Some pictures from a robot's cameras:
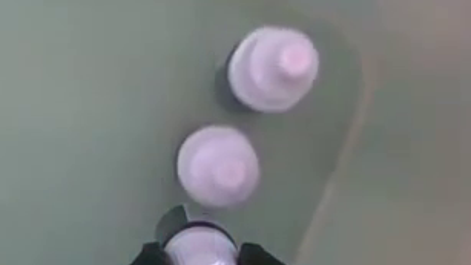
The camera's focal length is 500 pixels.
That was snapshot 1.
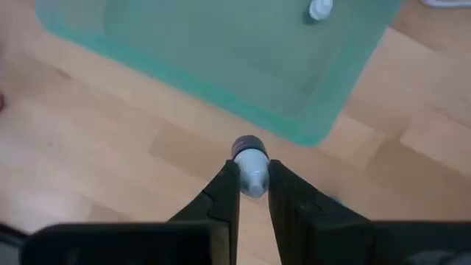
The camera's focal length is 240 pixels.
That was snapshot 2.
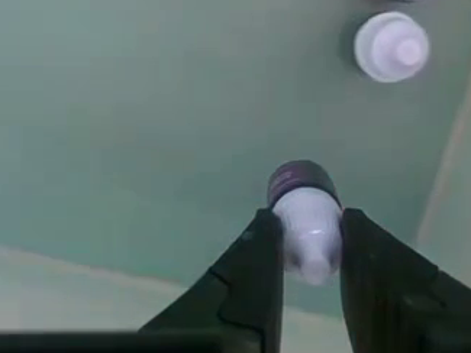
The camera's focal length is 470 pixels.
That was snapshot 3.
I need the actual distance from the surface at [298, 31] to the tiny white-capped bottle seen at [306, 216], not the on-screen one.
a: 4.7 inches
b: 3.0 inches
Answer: b
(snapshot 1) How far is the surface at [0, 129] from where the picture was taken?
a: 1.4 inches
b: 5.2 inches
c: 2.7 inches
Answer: b
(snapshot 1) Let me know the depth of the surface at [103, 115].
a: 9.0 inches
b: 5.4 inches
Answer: b
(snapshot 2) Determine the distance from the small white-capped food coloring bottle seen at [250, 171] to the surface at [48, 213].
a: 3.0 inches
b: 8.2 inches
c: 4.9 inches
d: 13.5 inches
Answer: d
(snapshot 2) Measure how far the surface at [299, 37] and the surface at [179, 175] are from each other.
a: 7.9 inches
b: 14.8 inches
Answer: a
